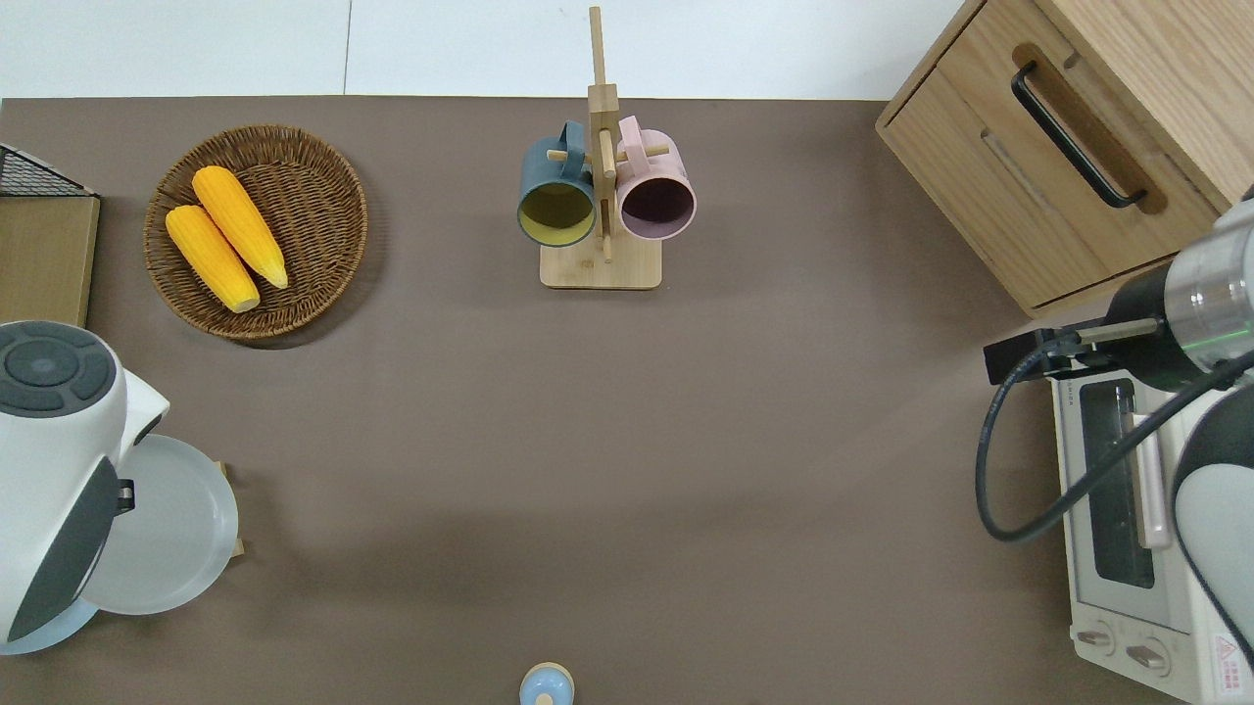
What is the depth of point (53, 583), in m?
0.38
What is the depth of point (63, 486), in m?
0.38
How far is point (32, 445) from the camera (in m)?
0.37
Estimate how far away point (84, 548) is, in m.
0.39
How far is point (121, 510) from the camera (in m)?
0.60
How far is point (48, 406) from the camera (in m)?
0.37
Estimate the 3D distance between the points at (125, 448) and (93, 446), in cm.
12.1
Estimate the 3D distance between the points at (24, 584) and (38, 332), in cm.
13.9
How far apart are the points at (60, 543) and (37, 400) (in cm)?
8.1
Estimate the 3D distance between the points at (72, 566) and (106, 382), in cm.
10.5
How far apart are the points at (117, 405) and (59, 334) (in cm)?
5.1
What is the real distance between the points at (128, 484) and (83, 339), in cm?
26.6
